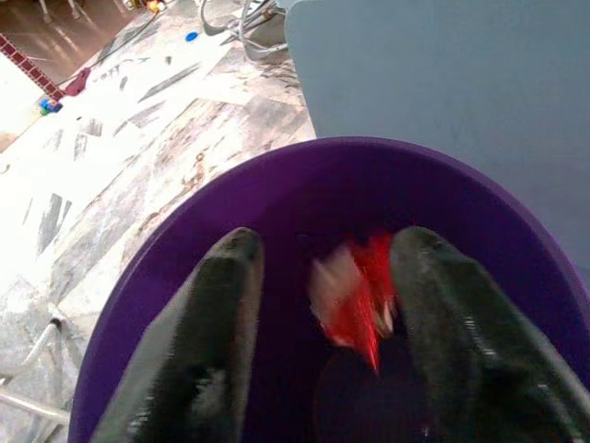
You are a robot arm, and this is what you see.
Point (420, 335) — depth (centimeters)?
Around 7.7 cm.
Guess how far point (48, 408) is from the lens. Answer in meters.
Its depth is about 0.969 m.
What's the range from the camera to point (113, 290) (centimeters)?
About 25.4 cm from the camera.
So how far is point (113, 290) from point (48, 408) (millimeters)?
Approximately 990 mm.
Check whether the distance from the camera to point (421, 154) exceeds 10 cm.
Yes
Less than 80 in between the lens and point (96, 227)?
Yes
